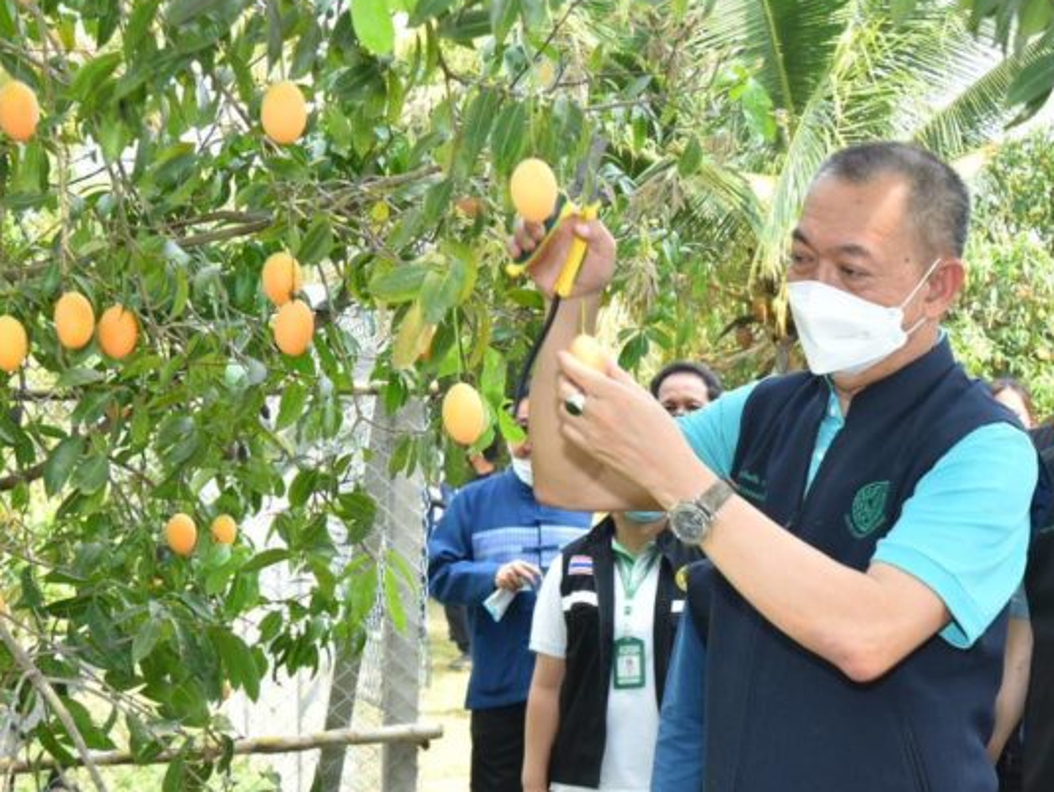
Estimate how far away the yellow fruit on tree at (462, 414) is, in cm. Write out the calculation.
Opposite edges: (465, 382), (465, 447)
Actual size ~ 7.9 cm
Size in the image = 447 - 382 = 65 px
Focal length ~ 1870 px
Distance from the camera = focal length * actual size / size in the image = 1870 * 7.9 / 65 = 227.3 cm
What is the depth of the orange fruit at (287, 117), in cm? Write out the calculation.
Opposite edges: (284, 81), (284, 145)
Actual size ~ 7.5 cm
Size in the image = 145 - 81 = 64 px
Distance from the camera = focal length * actual size / size in the image = 1870 * 7.5 / 64 = 219.1 cm
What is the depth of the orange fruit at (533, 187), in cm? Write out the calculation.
Opposite edges: (534, 158), (535, 224)
Actual size ~ 7.1 cm
Size in the image = sqrt((535 - 534)**2 + (224 - 158)**2) = 66 px
Distance from the camera = focal length * actual size / size in the image = 1870 * 7.1 / 66 = 201.2 cm
